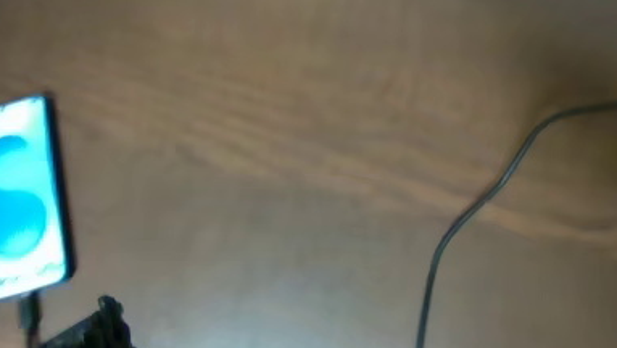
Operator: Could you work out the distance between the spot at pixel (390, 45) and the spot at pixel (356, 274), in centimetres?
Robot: 18.9 centimetres
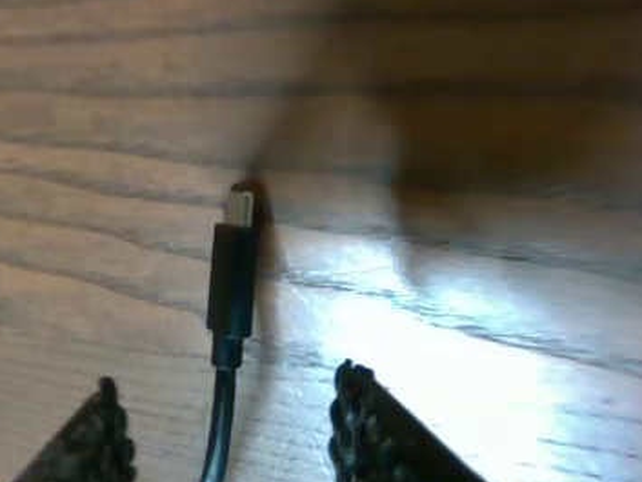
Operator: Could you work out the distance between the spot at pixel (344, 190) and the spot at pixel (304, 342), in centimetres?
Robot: 3.7 centimetres
